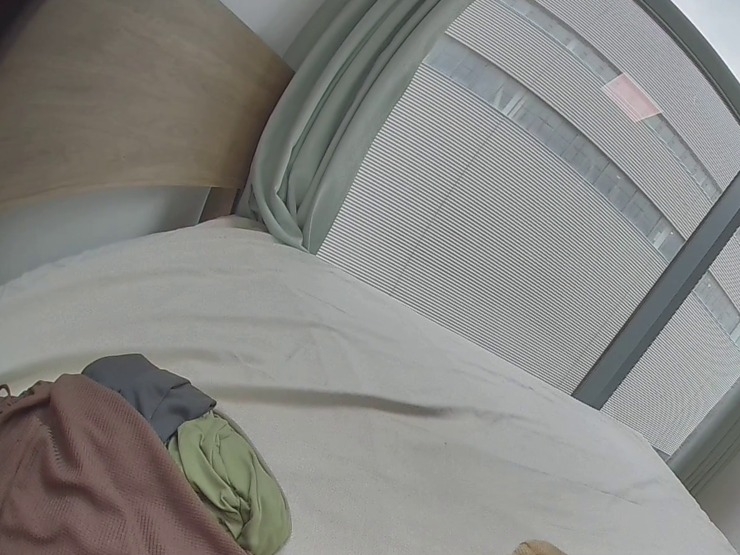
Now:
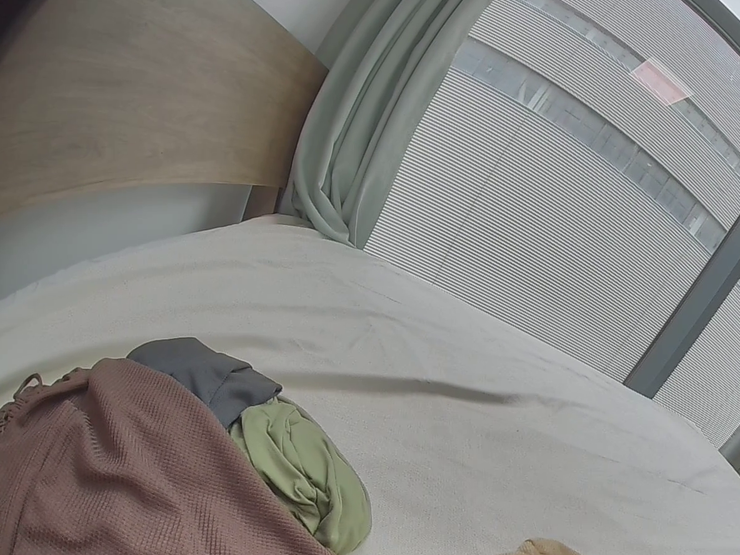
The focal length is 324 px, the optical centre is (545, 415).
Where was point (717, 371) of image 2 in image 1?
[665, 384]
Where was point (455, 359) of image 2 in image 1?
[392, 371]
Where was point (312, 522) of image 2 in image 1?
[235, 527]
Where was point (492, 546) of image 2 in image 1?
[404, 554]
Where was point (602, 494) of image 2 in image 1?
[526, 506]
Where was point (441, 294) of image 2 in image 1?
[390, 302]
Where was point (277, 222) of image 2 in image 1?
[231, 226]
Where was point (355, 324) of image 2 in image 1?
[296, 336]
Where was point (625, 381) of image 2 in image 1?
[573, 392]
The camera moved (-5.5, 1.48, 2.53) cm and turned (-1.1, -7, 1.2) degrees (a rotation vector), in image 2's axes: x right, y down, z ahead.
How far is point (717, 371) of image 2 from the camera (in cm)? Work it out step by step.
In image 1: (665, 384)
Lens distortion: too large to triangulate
Depth ≈ 152.6 cm
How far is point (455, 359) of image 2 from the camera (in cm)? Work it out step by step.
In image 1: (392, 371)
Lens distortion: too large to triangulate
Depth ≈ 60.6 cm
